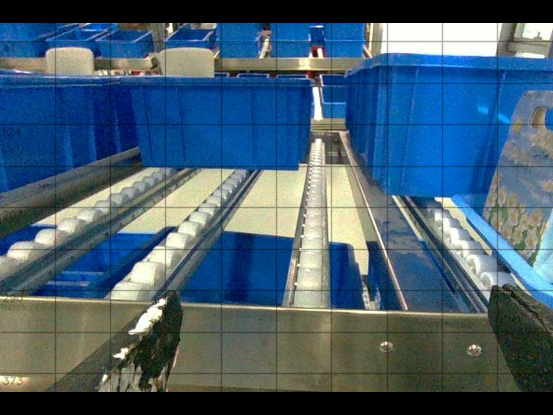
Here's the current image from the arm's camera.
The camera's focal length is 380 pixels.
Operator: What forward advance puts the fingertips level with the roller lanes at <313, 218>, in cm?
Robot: 34.1 centimeters.
